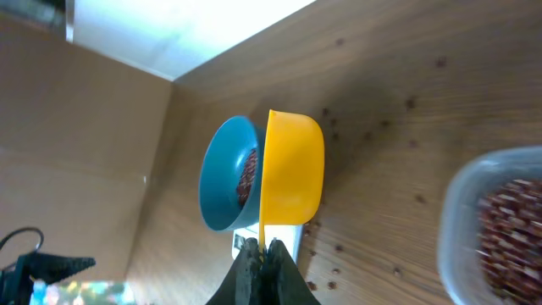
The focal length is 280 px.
How far forward must the end effector still travel before its fingertips draw even with the scale located at (289, 233)? Answer: about 23.0 centimeters
What is the depth gap between the gripper fingertips and the bowl located at (240, 138), along the approach direction only? Answer: about 34.9 centimeters
L/R offset to the scale located at (289, 233) from the tips? Answer: 2.7 centimeters to the right
Whether the bowl located at (240, 138) is to the gripper's right. Reply YES or NO. Answer: NO
